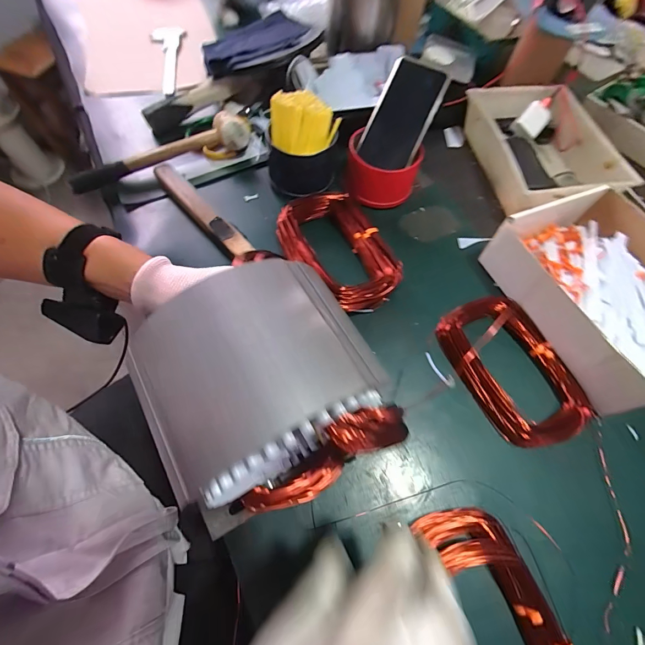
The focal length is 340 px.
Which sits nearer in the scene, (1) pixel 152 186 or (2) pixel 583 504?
(2) pixel 583 504

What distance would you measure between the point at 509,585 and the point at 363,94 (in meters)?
0.694

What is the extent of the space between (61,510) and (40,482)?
29 millimetres

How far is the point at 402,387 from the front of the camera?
0.394 metres

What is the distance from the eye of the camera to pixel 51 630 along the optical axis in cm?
22.7

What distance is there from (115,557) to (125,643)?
0.185ft

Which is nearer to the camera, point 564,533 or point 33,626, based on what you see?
point 33,626

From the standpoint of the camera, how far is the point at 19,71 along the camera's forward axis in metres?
1.246

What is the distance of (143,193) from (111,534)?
43.6 centimetres

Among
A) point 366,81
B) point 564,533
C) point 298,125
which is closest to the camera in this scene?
point 564,533

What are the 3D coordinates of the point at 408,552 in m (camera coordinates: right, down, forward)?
(0.047, 0.125, 0.185)

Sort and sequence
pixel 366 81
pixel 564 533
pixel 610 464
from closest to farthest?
pixel 564 533 → pixel 610 464 → pixel 366 81

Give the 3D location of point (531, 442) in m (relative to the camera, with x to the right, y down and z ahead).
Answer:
(0.222, 0.128, 0.361)

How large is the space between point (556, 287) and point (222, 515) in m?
0.428

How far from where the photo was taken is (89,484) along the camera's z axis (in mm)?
313

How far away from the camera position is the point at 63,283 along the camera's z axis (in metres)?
0.306

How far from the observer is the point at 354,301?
1.329 feet

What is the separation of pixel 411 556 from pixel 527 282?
1.165 ft

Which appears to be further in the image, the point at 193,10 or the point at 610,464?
the point at 193,10

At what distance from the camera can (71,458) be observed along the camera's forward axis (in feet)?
1.036

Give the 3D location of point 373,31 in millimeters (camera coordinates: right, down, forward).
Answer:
(92, -520, 608)

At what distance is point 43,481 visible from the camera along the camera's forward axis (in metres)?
0.282

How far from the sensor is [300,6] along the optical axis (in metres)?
0.658
